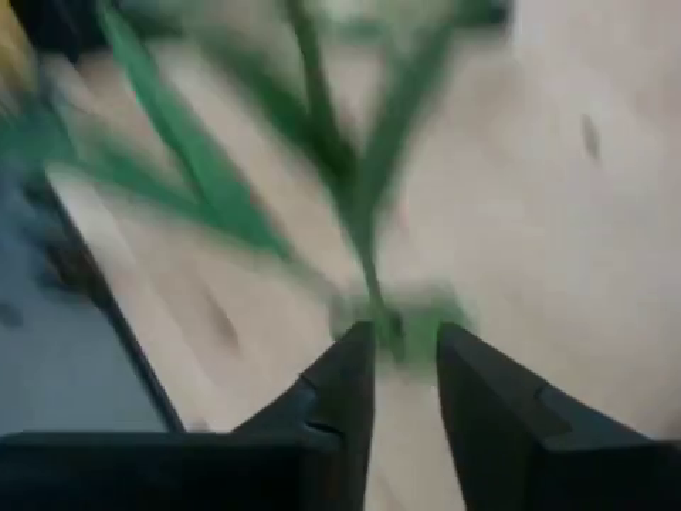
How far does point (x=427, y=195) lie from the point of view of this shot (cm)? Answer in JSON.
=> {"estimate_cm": 34.6}
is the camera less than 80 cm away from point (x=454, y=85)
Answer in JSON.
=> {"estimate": true}
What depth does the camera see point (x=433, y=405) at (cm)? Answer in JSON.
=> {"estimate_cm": 31.7}
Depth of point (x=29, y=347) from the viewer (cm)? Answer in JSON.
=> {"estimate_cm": 167.6}
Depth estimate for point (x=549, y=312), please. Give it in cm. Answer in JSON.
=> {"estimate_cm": 29.5}
